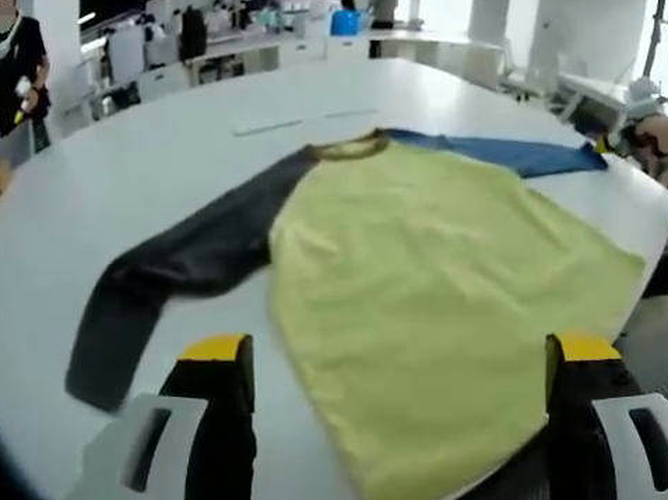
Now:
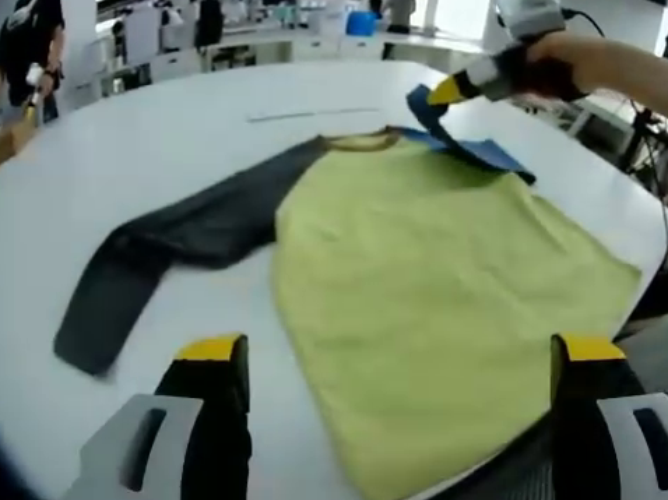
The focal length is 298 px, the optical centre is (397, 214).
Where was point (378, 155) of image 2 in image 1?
[368, 162]
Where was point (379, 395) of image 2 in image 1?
[382, 411]
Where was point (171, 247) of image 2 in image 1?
[167, 277]
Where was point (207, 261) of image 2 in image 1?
[204, 289]
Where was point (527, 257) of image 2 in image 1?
[525, 257]
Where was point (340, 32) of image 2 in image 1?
[325, 33]
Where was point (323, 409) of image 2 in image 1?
[328, 428]
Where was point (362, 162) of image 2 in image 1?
[352, 170]
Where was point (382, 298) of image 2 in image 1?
[379, 312]
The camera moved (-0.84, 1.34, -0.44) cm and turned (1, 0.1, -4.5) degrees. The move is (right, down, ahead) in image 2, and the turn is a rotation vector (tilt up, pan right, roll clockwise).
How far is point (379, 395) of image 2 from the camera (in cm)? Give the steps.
Match in image 1: (382, 411)
Lens distortion: too large to triangulate
Depth by eye ≈ 16.0 cm
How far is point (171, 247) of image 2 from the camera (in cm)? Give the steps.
Match in image 1: (167, 277)
Lens distortion: too large to triangulate
Depth by eye ≈ 20.8 cm
